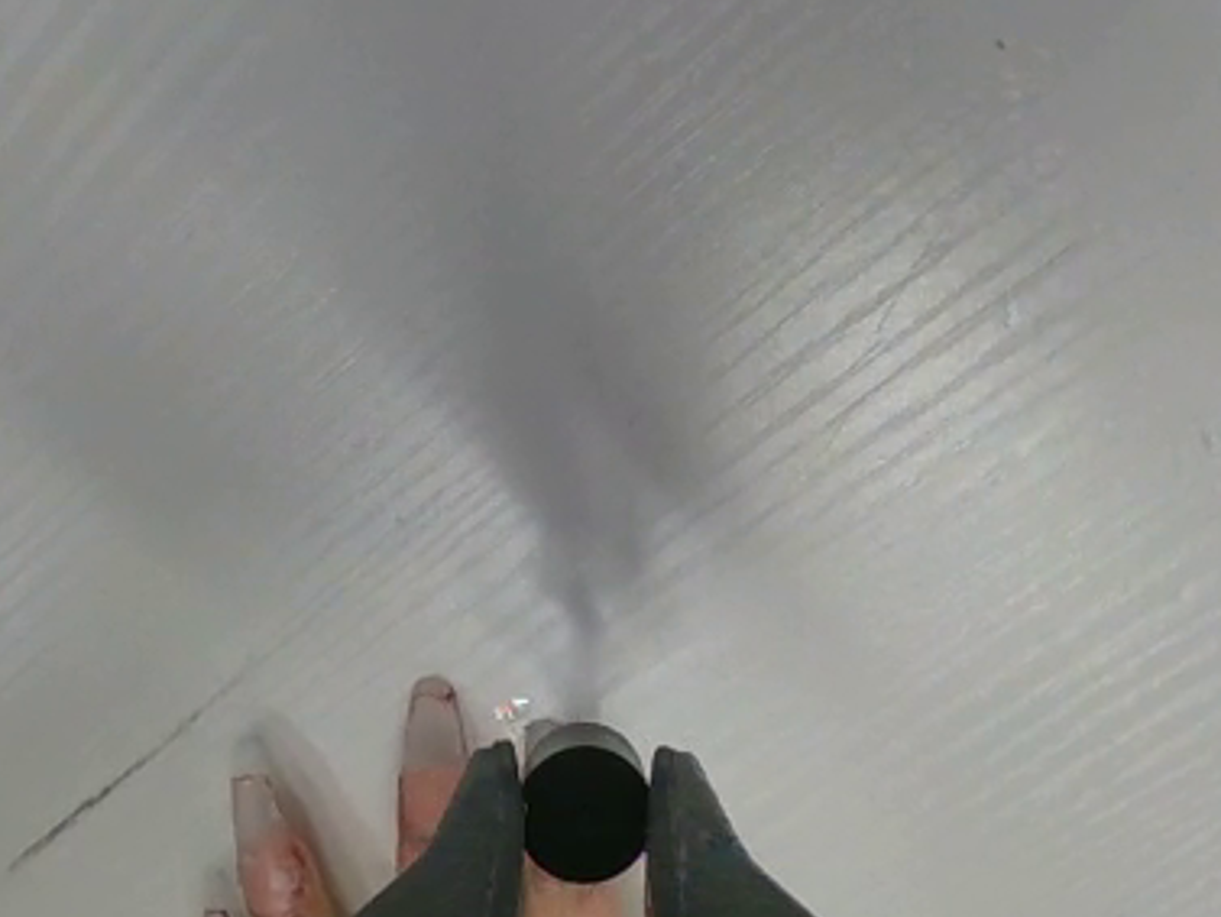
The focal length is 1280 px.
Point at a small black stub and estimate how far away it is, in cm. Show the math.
Pixel: (584, 795)
Edges: (586, 746), (586, 882)
Apparent span = 882 - 746 = 136 px
Physical span ≈ 1.6 cm
Depth = focal length · physical span / apparent span = 1280 · 1.6 / 136 = 15.1 cm
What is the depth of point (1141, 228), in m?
0.149
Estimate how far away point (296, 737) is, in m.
0.190
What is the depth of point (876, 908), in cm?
20.7
